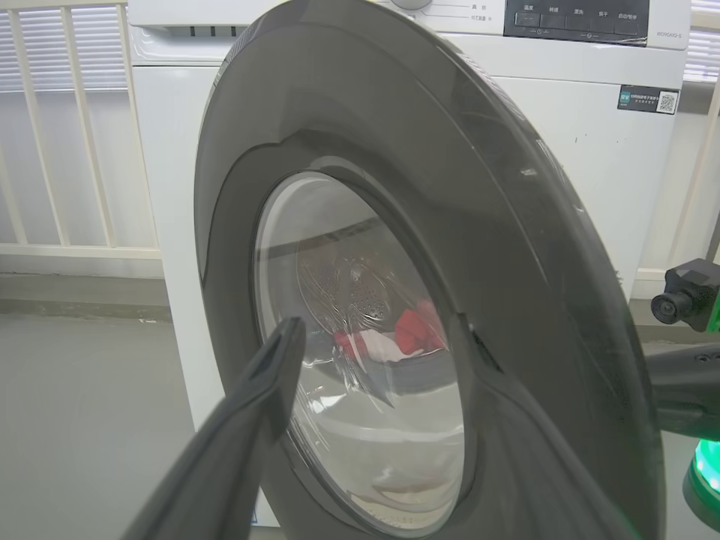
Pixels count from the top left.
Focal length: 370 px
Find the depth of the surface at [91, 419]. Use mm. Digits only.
934

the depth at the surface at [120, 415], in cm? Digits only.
94.7

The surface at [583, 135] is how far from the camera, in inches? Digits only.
15.3

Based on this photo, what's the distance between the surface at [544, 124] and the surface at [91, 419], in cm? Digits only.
116.4

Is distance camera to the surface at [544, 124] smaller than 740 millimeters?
Yes

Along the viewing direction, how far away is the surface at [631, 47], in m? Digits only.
0.361

